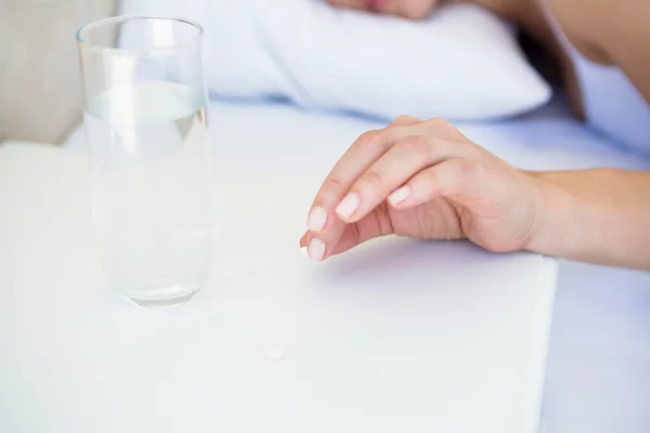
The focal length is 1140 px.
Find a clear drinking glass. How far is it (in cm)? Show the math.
Pixel: (148, 156)
Edges: (138, 17), (159, 305)
Size in pixels = sqrt((159 - 138)**2 + (305 - 17)**2) = 289 px
True size ~ 14.5 cm
Distance = focal length * true size / size in pixels = 1140 * 14.5 / 289 = 57.2 cm
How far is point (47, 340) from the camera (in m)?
0.571
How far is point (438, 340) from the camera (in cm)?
57.7
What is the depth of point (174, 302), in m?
0.597
